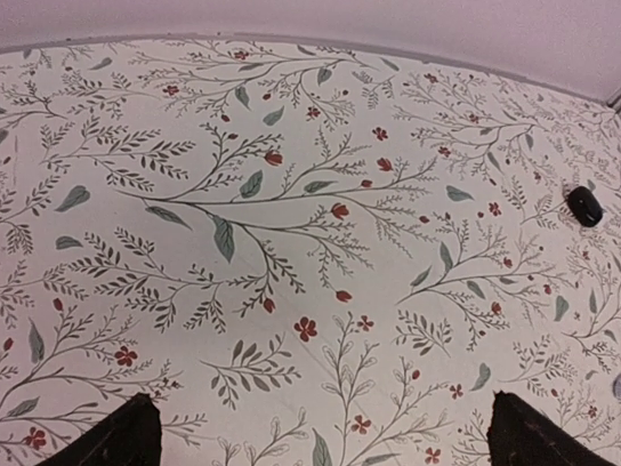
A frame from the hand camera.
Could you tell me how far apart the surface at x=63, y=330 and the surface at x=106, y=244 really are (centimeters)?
7
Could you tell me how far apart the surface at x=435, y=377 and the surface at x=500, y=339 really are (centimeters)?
8
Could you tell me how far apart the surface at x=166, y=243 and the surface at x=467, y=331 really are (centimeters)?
25
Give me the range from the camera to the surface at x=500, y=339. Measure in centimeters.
30
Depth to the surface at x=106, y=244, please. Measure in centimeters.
26
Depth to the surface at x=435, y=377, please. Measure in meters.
0.28
